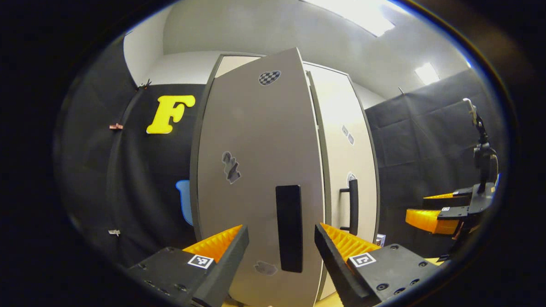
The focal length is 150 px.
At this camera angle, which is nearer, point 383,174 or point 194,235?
point 194,235

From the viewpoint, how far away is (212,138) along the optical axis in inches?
12.24

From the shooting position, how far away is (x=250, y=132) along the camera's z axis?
0.874ft

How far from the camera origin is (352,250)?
0.074m

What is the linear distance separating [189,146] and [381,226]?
1.650 m

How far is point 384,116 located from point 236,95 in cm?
128.3

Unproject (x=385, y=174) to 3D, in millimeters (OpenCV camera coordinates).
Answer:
(967, 202, 983)

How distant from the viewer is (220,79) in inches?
14.04

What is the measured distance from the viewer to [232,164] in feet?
0.892

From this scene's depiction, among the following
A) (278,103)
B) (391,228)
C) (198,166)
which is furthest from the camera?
(391,228)

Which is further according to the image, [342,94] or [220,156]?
[342,94]

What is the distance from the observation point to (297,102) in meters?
0.236

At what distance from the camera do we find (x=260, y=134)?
256mm

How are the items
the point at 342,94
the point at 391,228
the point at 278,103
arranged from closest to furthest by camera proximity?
the point at 278,103 → the point at 342,94 → the point at 391,228

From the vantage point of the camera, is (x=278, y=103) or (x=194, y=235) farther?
(x=194, y=235)

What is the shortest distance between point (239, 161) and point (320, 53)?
2.138m

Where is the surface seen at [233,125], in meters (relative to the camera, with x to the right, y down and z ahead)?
(-0.082, -0.064, 0.289)

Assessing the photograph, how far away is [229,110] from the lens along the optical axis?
0.999 feet

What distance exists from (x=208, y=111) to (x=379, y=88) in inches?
116.70

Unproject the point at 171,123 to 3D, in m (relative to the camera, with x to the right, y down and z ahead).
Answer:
(-0.627, -0.214, 0.732)

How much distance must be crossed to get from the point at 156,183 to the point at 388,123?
1.755m

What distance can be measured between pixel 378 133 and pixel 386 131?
0.278ft

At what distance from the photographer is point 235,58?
418 mm
